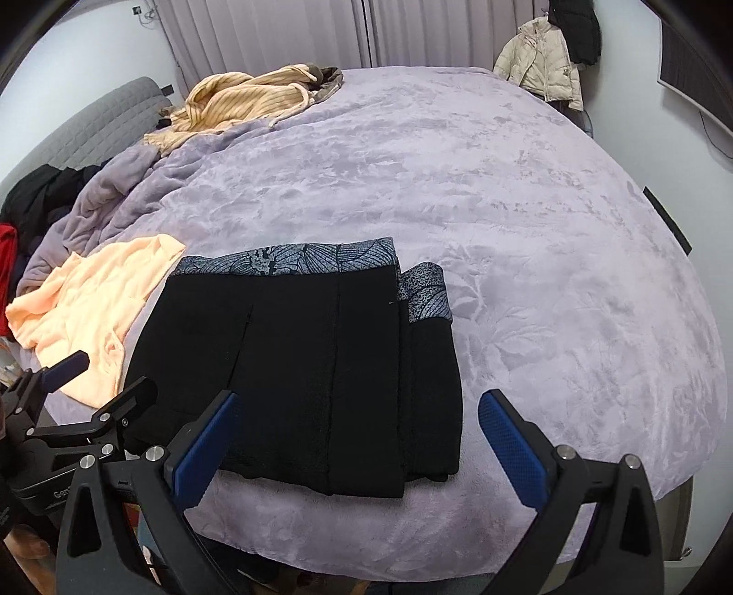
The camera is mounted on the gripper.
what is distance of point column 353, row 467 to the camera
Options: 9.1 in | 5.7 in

5.7 in

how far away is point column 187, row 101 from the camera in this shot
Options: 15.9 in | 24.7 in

24.7 in

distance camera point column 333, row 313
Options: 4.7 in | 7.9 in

7.9 in

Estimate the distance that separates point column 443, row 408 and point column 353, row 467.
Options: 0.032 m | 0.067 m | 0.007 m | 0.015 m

0.067 m

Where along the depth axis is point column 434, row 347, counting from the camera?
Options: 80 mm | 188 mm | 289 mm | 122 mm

188 mm

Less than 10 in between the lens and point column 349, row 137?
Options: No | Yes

No

